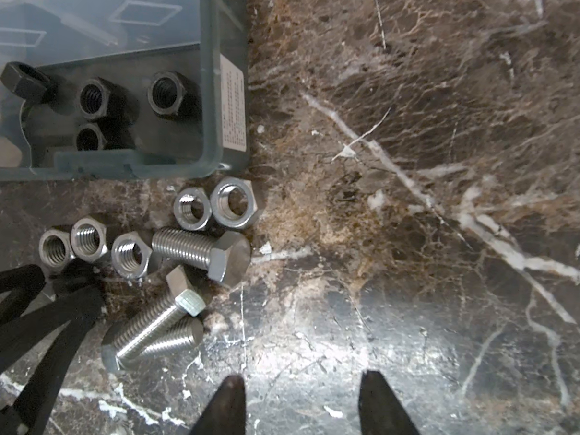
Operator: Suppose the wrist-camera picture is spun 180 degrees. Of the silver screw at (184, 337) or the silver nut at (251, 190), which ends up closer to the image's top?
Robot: the silver screw
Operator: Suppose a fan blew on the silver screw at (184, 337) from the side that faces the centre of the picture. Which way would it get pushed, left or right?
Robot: left
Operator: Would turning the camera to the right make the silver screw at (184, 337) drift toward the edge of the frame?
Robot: yes
